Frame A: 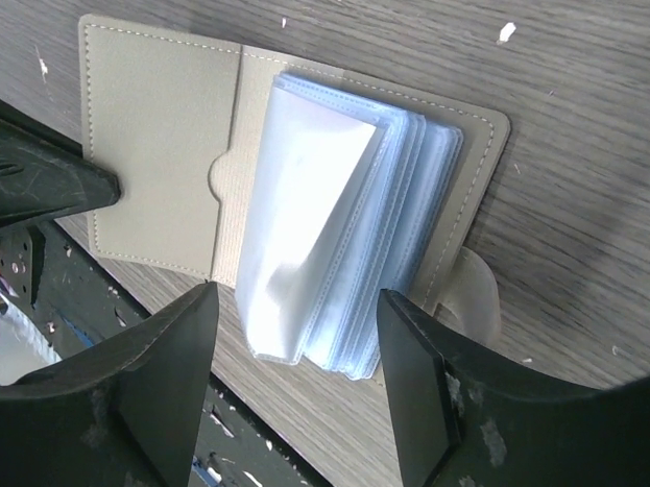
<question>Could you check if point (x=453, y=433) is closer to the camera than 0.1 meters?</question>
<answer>Yes</answer>
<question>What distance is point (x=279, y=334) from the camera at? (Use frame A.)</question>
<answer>About 0.163 meters</answer>
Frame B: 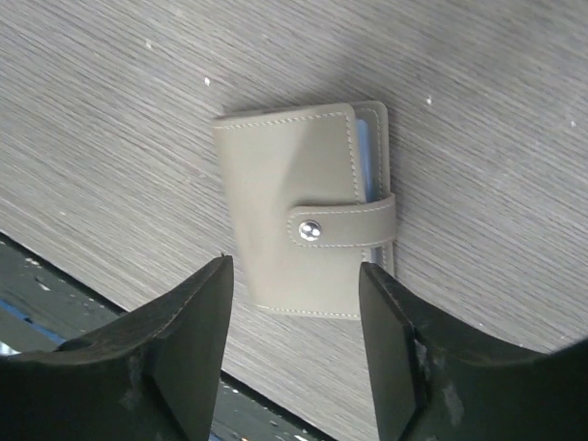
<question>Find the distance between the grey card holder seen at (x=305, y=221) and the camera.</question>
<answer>About 0.186 meters</answer>
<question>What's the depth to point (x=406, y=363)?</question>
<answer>About 0.084 meters</answer>
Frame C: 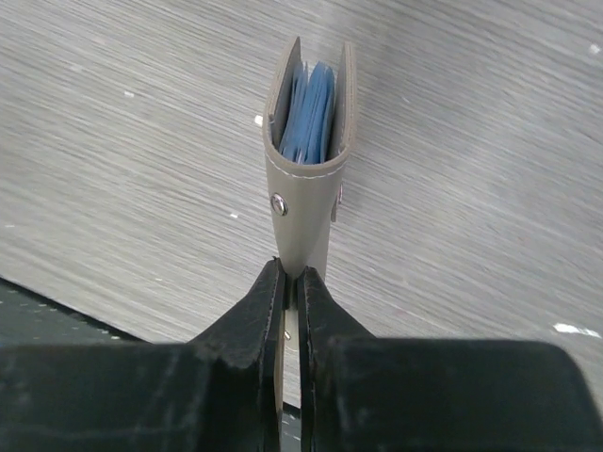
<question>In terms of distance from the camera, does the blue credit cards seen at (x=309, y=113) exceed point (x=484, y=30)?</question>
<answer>No</answer>
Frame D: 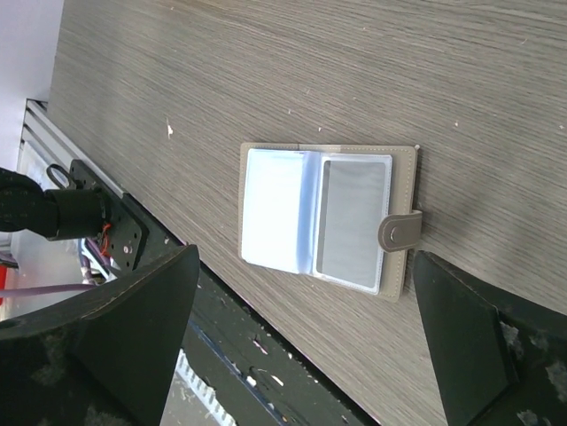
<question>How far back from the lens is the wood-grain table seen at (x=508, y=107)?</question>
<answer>About 0.214 meters</answer>
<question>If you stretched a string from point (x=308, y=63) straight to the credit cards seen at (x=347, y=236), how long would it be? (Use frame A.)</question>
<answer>About 0.066 meters</answer>
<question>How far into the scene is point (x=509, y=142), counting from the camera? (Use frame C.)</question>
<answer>About 0.220 meters</answer>
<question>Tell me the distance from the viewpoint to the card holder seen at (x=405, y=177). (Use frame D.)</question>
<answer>About 0.244 meters</answer>
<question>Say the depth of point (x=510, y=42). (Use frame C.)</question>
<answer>About 0.203 meters</answer>
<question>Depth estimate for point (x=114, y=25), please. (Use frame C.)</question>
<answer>About 0.227 meters</answer>
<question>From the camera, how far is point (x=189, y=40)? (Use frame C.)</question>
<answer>About 0.224 meters</answer>
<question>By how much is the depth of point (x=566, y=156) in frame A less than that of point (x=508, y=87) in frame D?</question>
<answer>0.088 meters</answer>
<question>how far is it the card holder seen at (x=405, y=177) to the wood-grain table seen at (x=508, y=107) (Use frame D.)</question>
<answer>About 0.071 meters</answer>
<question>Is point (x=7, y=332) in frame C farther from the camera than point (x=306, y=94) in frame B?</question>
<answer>Yes</answer>
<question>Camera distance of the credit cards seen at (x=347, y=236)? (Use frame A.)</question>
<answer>About 0.147 meters</answer>
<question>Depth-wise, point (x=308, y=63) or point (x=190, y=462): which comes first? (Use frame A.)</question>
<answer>Point (x=190, y=462)</answer>
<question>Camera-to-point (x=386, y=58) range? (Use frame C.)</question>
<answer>About 0.213 meters</answer>
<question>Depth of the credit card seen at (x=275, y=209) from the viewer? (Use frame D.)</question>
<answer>About 0.308 meters</answer>
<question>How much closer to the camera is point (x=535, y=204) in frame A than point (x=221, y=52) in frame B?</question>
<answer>0.063 meters</answer>
